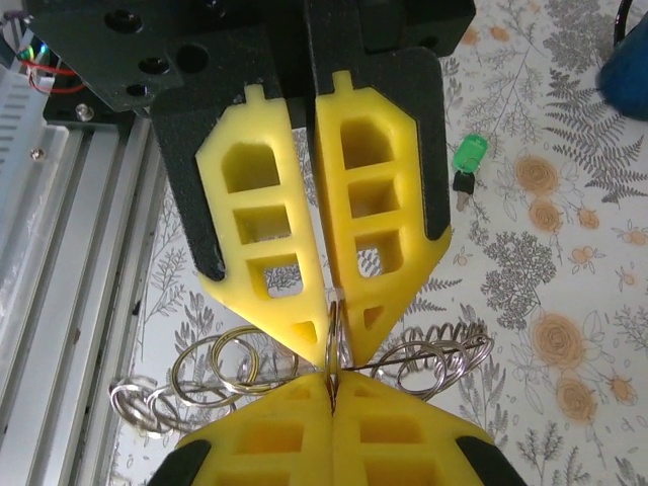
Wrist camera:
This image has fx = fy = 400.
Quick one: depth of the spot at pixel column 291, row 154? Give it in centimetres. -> 8.1 centimetres
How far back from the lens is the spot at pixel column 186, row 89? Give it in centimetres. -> 7.8 centimetres
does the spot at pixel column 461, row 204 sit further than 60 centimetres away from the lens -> nope
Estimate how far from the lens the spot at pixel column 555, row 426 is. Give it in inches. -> 10.7 inches
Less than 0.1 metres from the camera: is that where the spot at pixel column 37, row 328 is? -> nope
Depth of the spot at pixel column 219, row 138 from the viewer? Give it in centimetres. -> 7.9 centimetres
